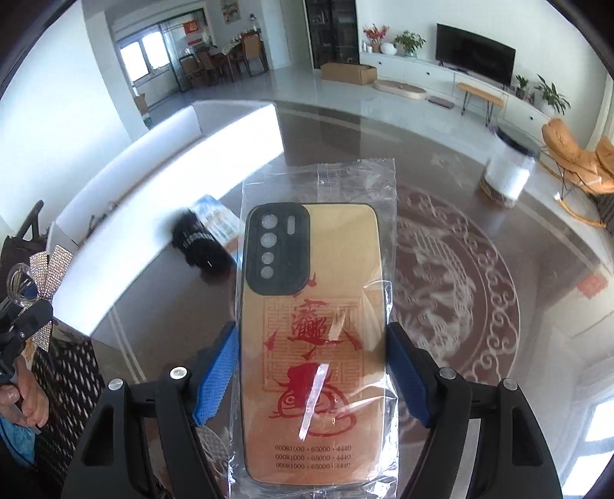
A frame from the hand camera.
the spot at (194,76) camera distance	132 in
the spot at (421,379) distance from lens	3 in
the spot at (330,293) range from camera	5 in
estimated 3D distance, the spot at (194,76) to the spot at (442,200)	218 in
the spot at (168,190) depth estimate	12 in
